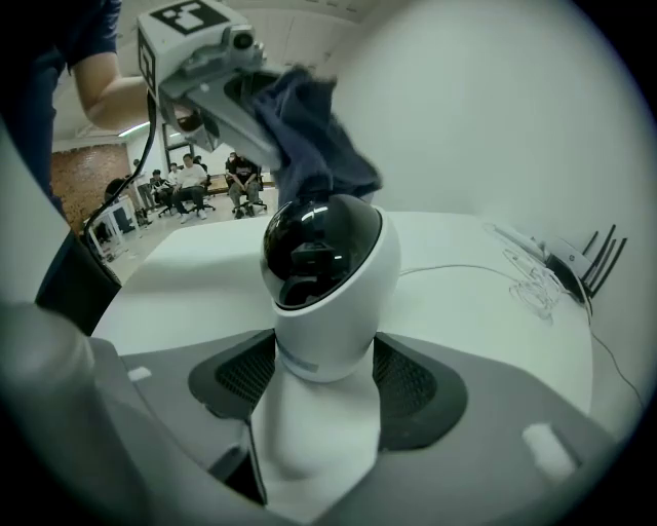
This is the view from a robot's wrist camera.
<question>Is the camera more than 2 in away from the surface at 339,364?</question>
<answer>Yes</answer>
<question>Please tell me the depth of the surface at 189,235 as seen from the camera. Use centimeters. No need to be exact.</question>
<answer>28 cm</answer>
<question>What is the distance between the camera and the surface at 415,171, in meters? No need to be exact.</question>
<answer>0.89 m</answer>
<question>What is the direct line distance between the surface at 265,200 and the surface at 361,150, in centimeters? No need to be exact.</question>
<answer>220 cm</answer>
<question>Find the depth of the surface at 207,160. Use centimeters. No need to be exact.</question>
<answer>311 cm</answer>
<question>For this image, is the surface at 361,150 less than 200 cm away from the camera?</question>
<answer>Yes</answer>
